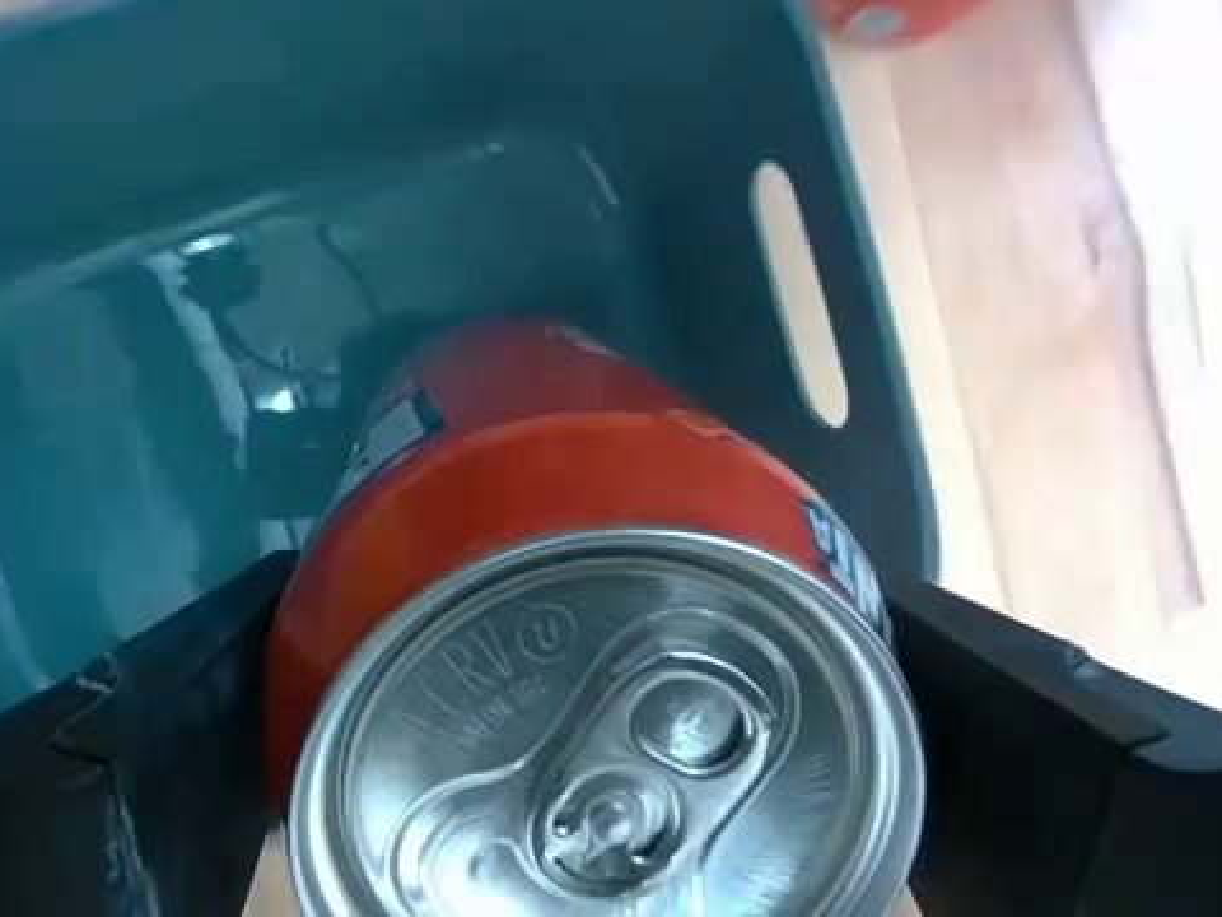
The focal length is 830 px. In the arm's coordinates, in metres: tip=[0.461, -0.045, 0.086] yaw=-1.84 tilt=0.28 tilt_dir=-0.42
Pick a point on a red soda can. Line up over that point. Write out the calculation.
Red soda can: pixel (556, 635)
Spot straight below the gripper: (583, 598)
Gap right in the picture ≈ -0.009 m
Gap up in the picture ≈ 0.009 m, ignoring height (the point only appears below the landing spot because of the viewpoint)
Picture right, in the arm's axes = (cos(yaw), sin(yaw)) = (cos(-1.84), sin(-1.84)) = (-0.266, -0.964)
Picture up, in the arm's axes = (-sin(yaw), cos(yaw)) = (0.964, -0.266)
Move = gap right * picture right + gap up * picture up = -0.009 * (-0.266, -0.964) + 0.009 * (0.964, -0.266) = (0.011, 0.006) m
Target = tip + move = (0.461, -0.045) + (0.011, 0.006) = (0.472, -0.039) m
Length of the move = sqrt(0.011^2 + 0.006^2) = 0.013 m
Lined up before moving (within 0.02 m)? 0.013 < 0.02, so yes
